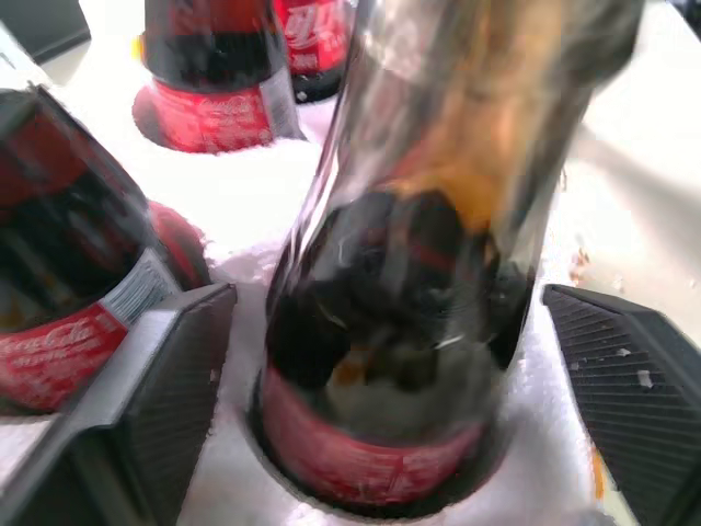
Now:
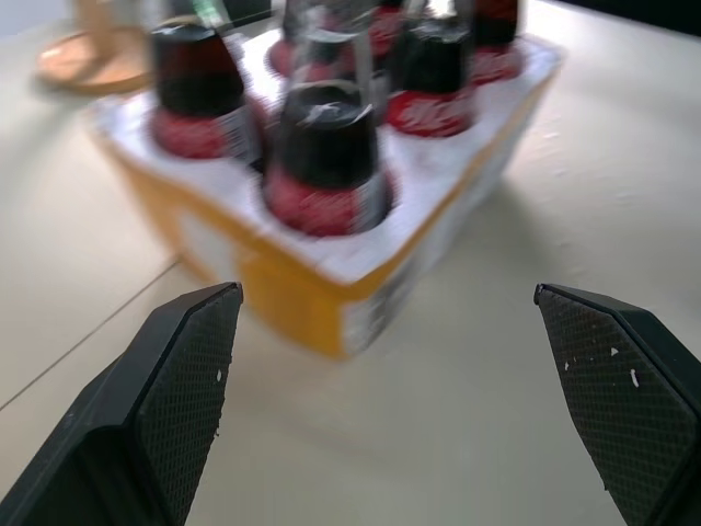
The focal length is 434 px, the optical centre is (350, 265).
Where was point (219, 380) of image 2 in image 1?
on the gripper
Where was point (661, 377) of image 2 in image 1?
on the gripper
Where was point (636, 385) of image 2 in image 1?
on the gripper
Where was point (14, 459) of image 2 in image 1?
out of view
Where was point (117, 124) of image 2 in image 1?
out of view
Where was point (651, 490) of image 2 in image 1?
on the gripper
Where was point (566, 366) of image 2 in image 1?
on the gripper
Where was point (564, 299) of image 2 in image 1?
on the gripper
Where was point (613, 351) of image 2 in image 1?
on the gripper
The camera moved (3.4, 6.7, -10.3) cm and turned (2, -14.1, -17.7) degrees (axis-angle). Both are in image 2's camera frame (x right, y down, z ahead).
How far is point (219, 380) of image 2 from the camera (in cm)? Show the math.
Same point in image 1: it moves with the camera, so can't triangulate
Estimated depth ~ 8.6 cm
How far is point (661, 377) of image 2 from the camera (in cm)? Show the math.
Same point in image 1: it moves with the camera, so can't triangulate
Estimated depth ~ 6.4 cm
